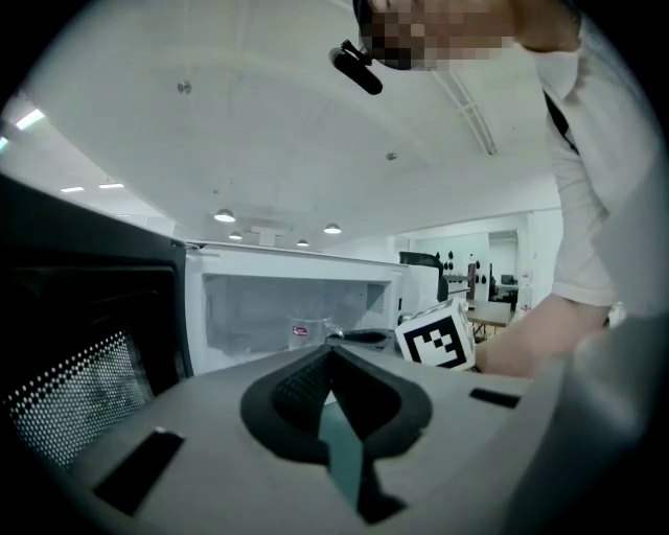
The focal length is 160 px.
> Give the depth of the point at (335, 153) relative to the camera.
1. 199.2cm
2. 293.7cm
2
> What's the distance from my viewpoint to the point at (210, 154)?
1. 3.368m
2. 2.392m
2
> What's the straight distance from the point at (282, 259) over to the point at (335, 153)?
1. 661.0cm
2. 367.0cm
2
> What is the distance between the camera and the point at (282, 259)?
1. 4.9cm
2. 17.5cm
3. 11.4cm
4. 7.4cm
2
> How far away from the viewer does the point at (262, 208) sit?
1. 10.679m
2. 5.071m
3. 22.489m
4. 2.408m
2
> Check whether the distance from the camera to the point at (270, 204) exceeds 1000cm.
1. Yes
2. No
2
